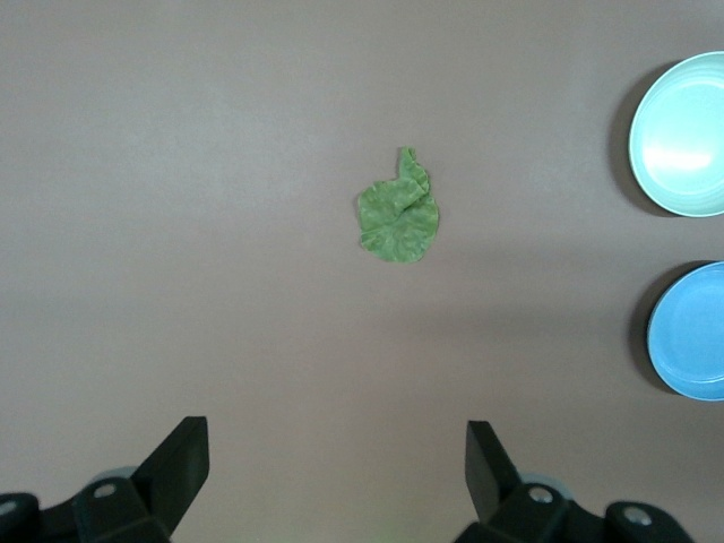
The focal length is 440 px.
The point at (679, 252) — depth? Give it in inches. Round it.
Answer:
23
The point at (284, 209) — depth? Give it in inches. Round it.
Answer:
23
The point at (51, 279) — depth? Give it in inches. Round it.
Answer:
24
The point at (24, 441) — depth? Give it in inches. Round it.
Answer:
25
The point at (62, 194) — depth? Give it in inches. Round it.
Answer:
23
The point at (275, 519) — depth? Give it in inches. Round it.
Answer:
26
